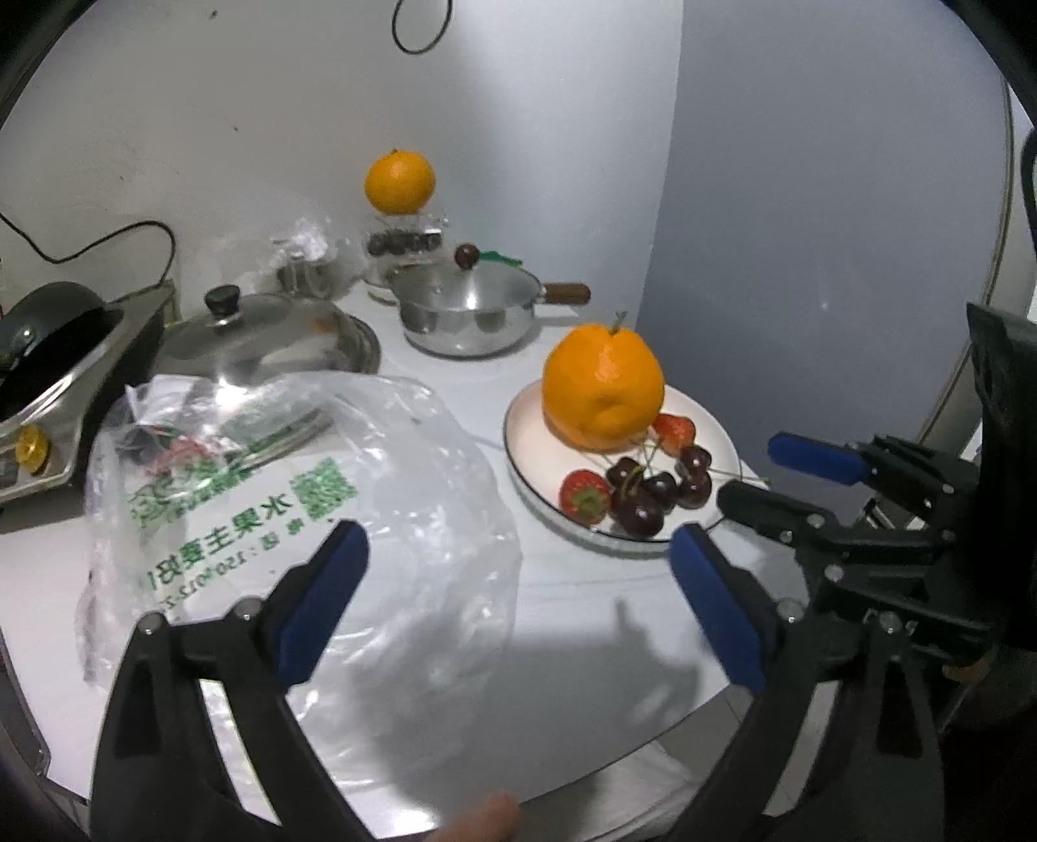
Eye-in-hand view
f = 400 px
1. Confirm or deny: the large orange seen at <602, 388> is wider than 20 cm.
No
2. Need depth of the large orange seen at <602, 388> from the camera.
About 26.1 cm
